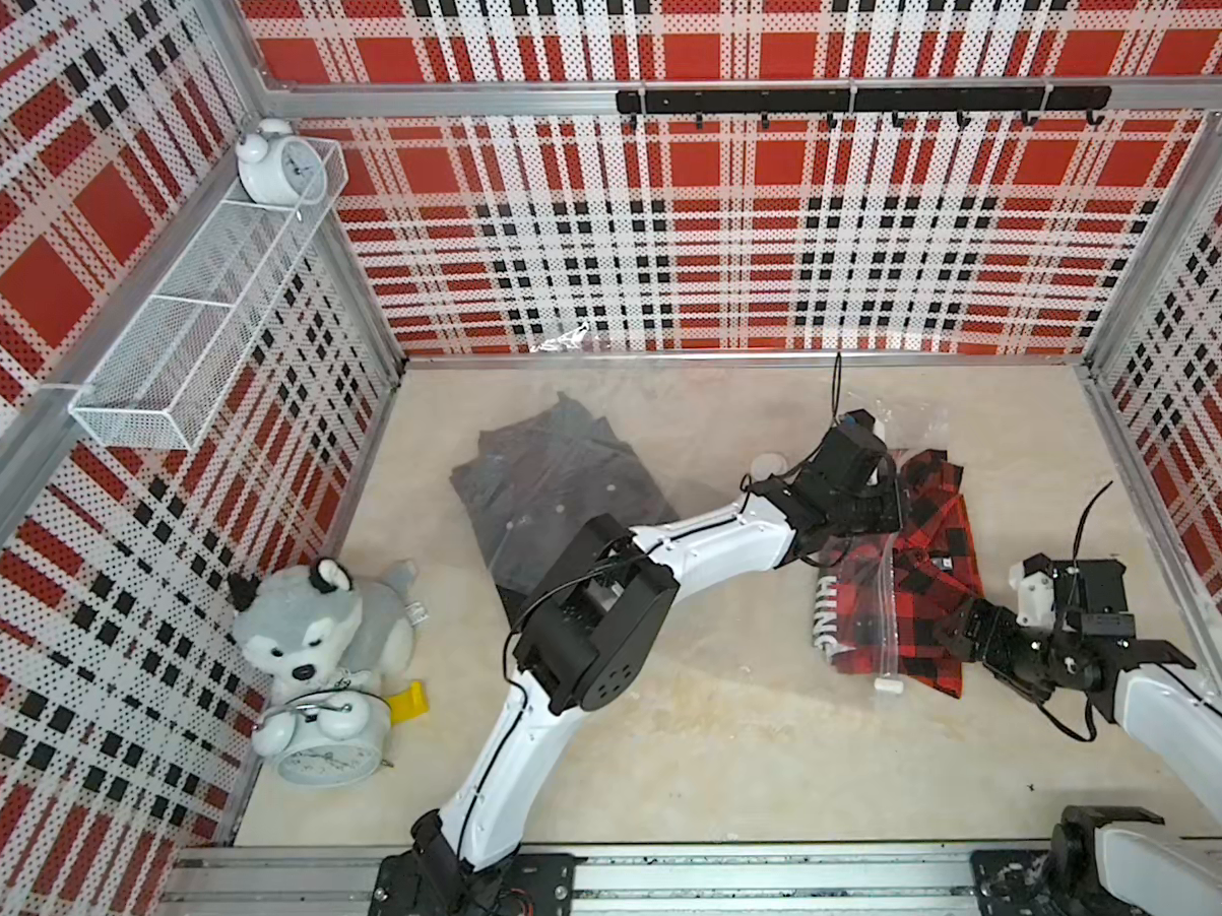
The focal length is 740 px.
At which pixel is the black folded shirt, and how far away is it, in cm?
(533, 472), 102.1 cm
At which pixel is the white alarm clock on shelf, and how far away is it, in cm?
(276, 166), 81.0 cm
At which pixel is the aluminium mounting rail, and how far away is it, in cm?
(629, 898), 76.0 cm
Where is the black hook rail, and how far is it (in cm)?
(763, 103), 90.4 cm
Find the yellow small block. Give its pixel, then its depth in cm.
(413, 703), 85.9 cm
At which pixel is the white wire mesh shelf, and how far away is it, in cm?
(168, 372), 70.7 cm
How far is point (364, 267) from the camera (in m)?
1.13
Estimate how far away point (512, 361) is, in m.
1.28
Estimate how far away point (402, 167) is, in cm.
100.9
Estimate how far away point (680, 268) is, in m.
1.17
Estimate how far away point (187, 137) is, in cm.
80.6
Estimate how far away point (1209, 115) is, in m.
0.94
